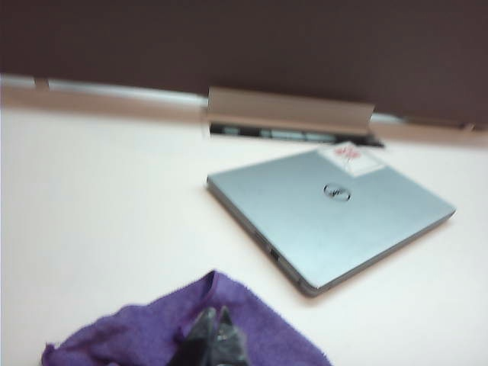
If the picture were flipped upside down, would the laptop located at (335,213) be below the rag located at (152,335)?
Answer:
Yes
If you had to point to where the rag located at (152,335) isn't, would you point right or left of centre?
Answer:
Right
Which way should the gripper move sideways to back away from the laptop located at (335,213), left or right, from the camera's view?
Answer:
Left
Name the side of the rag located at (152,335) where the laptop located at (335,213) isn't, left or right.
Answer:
Left
